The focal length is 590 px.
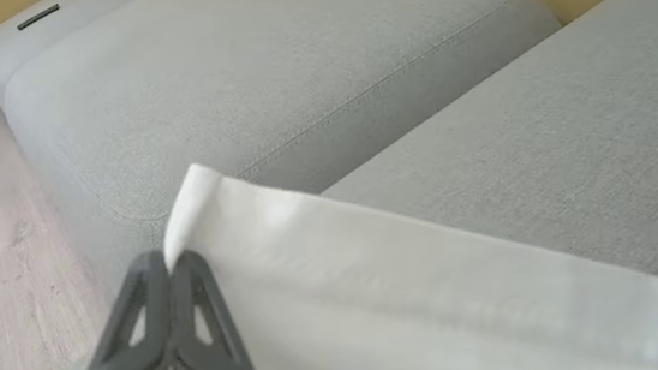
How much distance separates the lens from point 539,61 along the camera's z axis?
494 mm

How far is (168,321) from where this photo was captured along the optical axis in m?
0.082

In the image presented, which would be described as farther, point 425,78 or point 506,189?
point 425,78

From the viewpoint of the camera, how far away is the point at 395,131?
629 millimetres

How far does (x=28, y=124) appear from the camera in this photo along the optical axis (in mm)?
998

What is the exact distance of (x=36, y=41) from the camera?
146.0 cm

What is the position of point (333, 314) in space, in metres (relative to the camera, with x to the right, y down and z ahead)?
(0.001, 0.023, 0.109)

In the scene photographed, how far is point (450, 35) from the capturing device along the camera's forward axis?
671 millimetres

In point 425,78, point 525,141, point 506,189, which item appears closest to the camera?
point 506,189

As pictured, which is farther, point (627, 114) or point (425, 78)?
point (425, 78)

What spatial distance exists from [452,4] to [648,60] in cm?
32.3

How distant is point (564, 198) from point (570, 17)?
52.5cm

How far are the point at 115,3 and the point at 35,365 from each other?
100.1 centimetres

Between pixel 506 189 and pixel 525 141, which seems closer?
pixel 506 189

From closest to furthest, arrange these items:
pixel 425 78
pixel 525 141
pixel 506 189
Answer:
pixel 506 189, pixel 525 141, pixel 425 78

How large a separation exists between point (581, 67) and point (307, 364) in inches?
15.50

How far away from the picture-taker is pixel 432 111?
2.132 feet

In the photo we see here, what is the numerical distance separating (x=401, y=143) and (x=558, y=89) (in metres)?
0.104

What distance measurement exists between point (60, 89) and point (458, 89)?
657mm

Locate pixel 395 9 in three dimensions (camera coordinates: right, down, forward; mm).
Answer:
(70, -200, 721)

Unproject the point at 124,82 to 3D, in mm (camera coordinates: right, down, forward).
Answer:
(-294, -153, 824)

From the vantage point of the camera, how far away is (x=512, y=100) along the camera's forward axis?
0.442 metres

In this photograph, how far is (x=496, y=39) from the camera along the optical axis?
690 mm
